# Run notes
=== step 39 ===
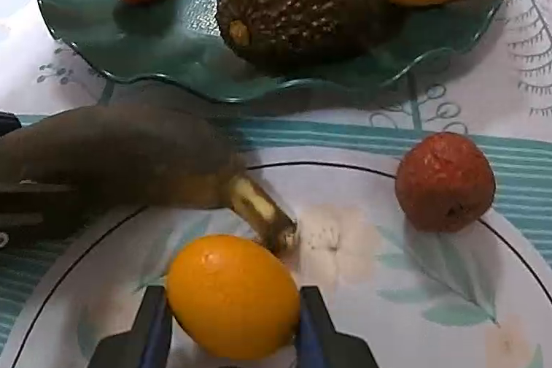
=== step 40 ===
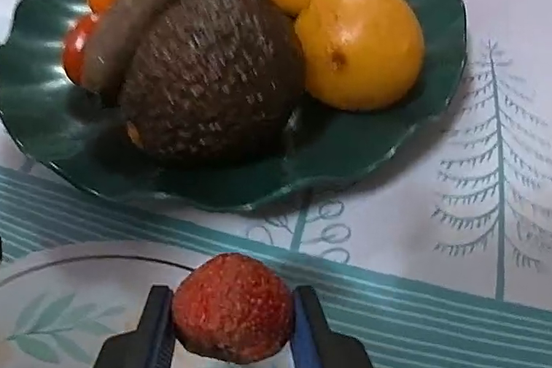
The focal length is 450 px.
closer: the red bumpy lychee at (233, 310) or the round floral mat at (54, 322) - The red bumpy lychee.
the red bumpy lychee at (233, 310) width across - 3.1cm.
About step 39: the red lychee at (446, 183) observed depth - 11.6cm.
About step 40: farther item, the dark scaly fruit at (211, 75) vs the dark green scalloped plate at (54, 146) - The dark green scalloped plate.
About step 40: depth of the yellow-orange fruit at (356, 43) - 14.9cm.
